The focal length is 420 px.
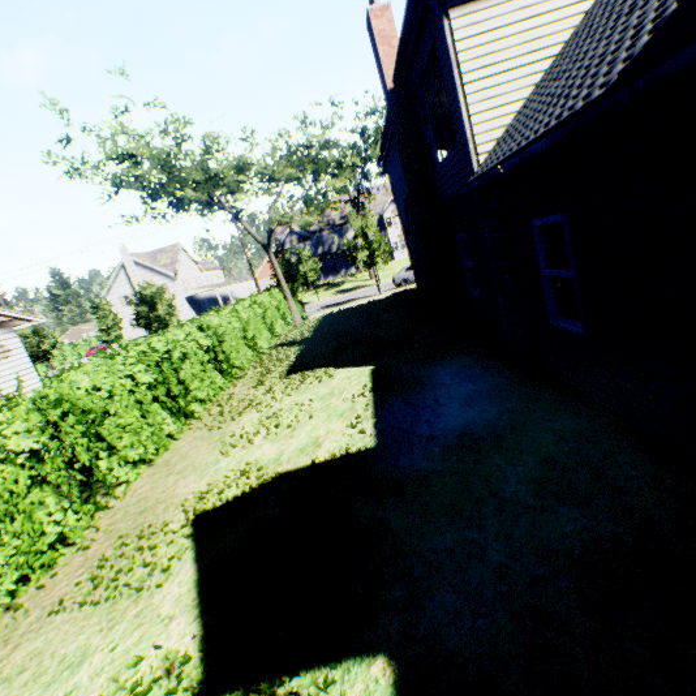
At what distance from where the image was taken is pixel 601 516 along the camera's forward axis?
3.56m

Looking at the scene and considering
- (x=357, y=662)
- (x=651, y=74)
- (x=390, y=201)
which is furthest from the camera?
(x=390, y=201)

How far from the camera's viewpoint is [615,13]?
4.77 meters

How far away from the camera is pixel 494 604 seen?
318cm

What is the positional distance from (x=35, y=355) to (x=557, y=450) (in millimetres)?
57151

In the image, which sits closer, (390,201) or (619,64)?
(619,64)

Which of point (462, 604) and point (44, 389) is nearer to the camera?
point (462, 604)

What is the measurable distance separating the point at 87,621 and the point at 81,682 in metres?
0.93

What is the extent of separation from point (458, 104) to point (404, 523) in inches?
278

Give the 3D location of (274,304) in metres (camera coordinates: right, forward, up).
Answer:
(-4.09, 23.89, 2.40)

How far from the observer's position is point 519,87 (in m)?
7.30

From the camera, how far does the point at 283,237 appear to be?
6044cm

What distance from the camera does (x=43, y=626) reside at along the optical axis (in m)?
4.84

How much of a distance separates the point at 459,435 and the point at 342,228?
58631mm

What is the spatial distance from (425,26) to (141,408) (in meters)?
10.0

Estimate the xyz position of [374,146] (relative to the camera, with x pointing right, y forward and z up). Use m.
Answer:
(3.24, 49.43, 23.39)

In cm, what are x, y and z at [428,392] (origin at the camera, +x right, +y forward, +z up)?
(154, 786, -88)

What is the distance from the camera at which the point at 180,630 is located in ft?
13.4

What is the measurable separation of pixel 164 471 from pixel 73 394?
216 cm

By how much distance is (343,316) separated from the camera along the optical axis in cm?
2313

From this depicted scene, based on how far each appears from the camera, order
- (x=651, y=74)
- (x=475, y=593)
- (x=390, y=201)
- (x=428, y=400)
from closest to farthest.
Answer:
(x=651, y=74), (x=475, y=593), (x=428, y=400), (x=390, y=201)

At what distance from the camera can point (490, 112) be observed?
7.40 m

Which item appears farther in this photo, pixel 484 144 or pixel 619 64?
pixel 484 144
